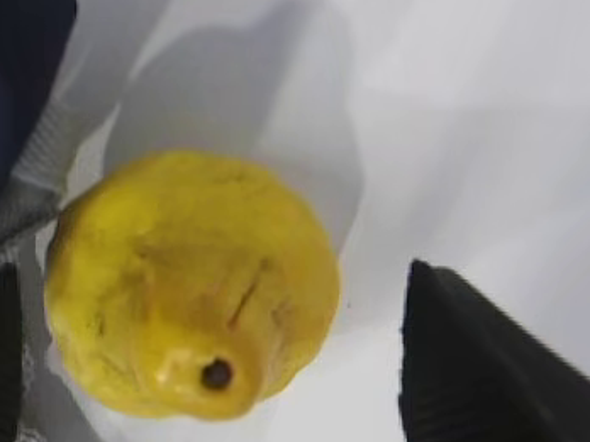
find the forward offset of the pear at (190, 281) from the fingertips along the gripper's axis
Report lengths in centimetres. about 7 centimetres
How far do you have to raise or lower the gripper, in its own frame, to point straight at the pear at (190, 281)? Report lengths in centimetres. 4 centimetres down
